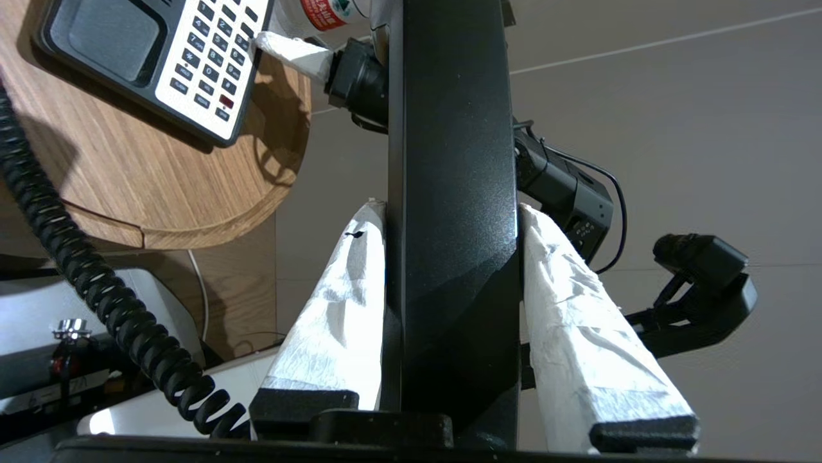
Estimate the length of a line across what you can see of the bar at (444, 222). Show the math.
Real size ≈ 3.2 cm
Opposite edges: (386, 222), (516, 224)
Size in pixels = √((516 − 386)² + (224 − 222)²) = 130 px
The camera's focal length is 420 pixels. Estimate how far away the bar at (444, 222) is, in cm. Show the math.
Depth = focal length × real size / size in pixels = 420 × 3.2 / 130 = 10.3 cm
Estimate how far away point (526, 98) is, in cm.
106.1
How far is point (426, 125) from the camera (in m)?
0.104
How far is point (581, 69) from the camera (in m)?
1.014
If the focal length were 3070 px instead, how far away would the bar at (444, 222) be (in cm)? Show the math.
Depth = focal length × real size / size in pixels = 3070 × 3.2 / 130 = 75.6 cm
